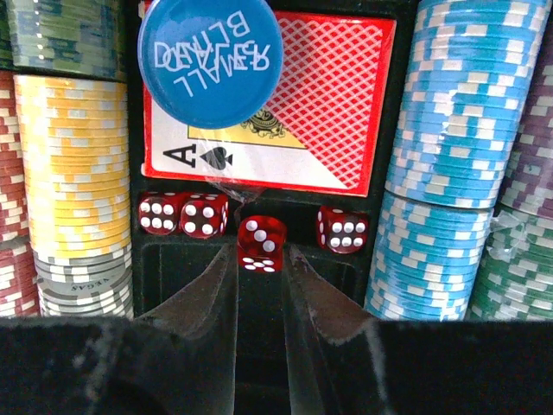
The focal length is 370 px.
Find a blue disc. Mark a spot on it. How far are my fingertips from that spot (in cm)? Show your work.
Where the fingertips would meet: pixel (260, 251), depth ≈ 14.9 cm
Blue disc: pixel (209, 42), depth ≈ 12.6 cm
Ahead = object depth - fingertip depth = 12.6 - 14.9 = -2.3 cm
Right of the fingertips ≈ -1.7 cm
Down from the fingertips ≈ -7.4 cm
Distance = √(ahead² + right² + down²) = √((-2.3)² + (-1.7)² + (-7.4)²) = 7.9 cm
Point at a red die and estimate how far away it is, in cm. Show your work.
Pixel: (263, 231)
Opposite edges: (262, 216), (262, 271)
Apparent span = 271 - 216 = 55 px
Real span ≈ 2.3 cm
Depth = focal length × real span / apparent span = 370 × 2.3 / 55 = 15.5 cm
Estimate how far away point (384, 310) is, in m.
0.149
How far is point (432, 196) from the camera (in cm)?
12.8
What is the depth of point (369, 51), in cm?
13.2
